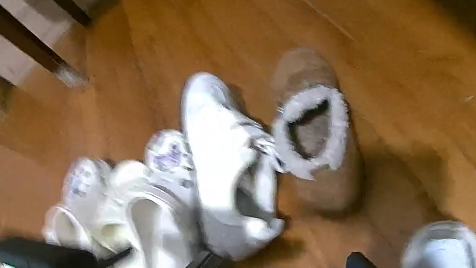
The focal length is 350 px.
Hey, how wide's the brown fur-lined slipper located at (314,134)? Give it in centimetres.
approx. 8.6 centimeters
